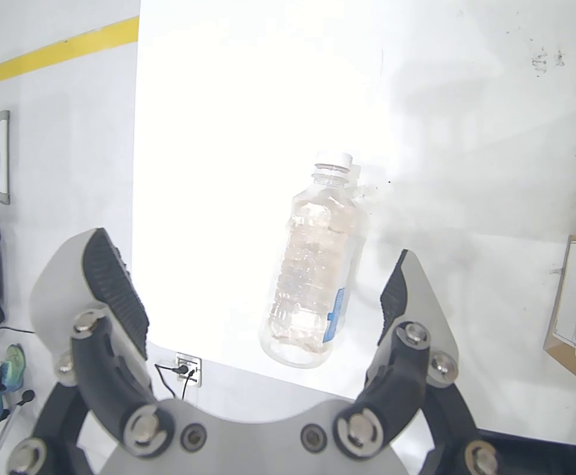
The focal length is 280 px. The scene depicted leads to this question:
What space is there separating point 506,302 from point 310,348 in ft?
0.566

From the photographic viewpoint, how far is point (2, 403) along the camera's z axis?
4.225ft

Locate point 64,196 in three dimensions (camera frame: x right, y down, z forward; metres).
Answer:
(-1.009, -0.187, 1.157)

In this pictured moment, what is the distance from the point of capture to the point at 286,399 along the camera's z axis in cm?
94.4

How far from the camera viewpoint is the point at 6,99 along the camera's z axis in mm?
1231

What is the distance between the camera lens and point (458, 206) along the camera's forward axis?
25.1 centimetres

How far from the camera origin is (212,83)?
11.80 inches

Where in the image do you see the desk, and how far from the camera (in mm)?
(271, 41), 281 mm

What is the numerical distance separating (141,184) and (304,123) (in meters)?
0.210

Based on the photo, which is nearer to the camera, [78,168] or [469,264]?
[469,264]

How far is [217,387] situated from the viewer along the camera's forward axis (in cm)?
101.2

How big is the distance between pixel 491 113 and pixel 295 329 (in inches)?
10.15

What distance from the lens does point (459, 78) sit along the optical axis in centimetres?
24.4

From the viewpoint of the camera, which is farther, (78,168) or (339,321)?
(78,168)

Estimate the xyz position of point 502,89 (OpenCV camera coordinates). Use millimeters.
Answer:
(175, -120, 236)

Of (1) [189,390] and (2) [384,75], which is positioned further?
(1) [189,390]

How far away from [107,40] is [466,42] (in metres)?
1.369

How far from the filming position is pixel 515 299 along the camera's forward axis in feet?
0.800
